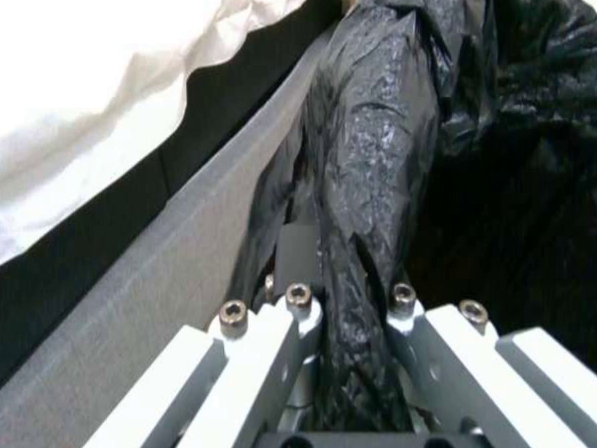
Nearer to camera: the surface at (33,287), or the surface at (498,128)?
The surface at (498,128).

In this picture, how far from the camera is the surface at (227,214) (cm)?
54.1cm.

Need the closer of the surface at (34,303) and the surface at (126,322) to the camera.
The surface at (34,303).

depth of the surface at (525,246)
[cm]
19.8cm.

Can you estimate how far the surface at (498,128) is from the surface at (525,246) (cm)?
7.0cm.

Can you tell if the surface at (341,357) is more than 17cm away from the camera?
No.

How much distance lies between the surface at (341,357) and the surface at (33,287), point to point (cm)?
31.8cm.

